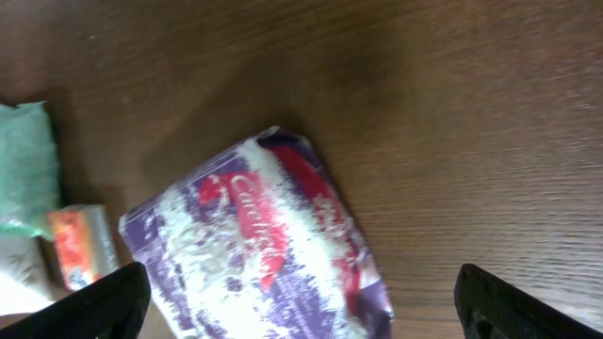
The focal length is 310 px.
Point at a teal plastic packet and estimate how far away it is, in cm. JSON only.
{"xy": [28, 150], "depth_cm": 25.5}
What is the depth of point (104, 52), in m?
0.238
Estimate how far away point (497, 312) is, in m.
0.075
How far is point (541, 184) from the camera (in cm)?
14.3
